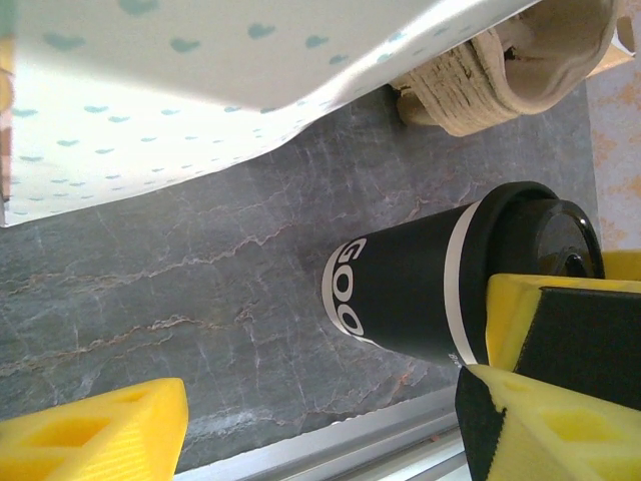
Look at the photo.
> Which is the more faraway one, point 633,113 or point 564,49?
point 633,113
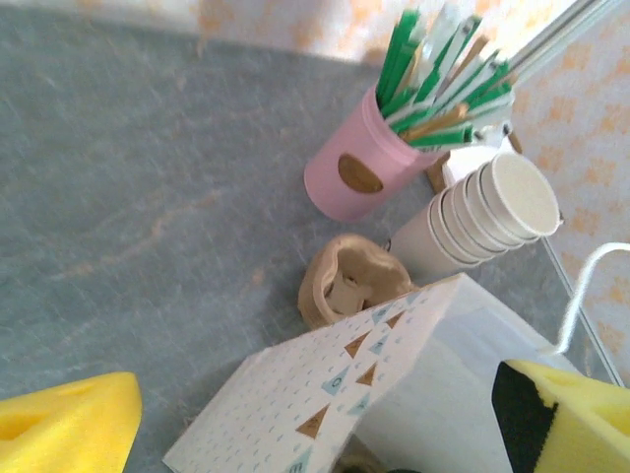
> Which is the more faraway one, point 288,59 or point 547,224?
point 288,59
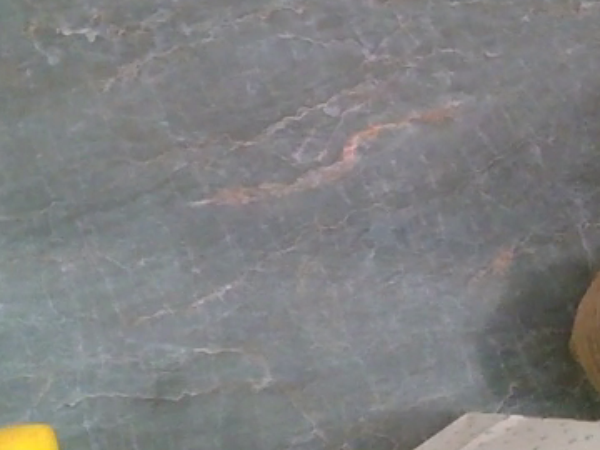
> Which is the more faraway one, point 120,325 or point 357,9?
point 357,9
